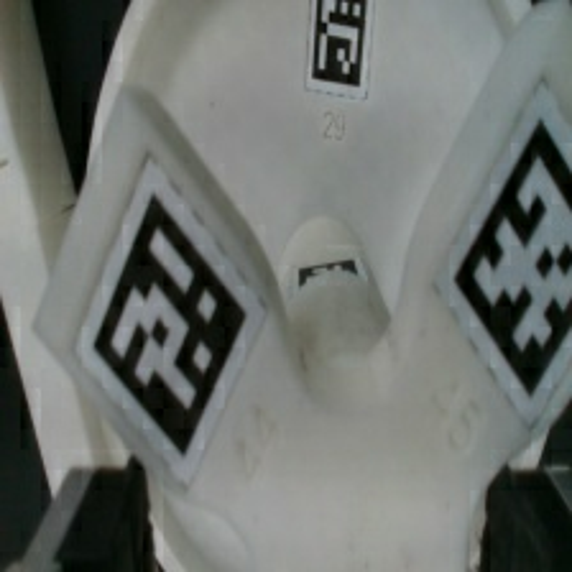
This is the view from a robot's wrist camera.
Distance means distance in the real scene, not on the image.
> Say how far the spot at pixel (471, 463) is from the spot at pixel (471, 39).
~127 millimeters
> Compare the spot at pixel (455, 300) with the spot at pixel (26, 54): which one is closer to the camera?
The spot at pixel (455, 300)
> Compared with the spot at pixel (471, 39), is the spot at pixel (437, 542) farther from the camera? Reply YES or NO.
NO
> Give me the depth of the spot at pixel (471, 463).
~74 millimeters
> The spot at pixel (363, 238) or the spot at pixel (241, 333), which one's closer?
The spot at pixel (241, 333)
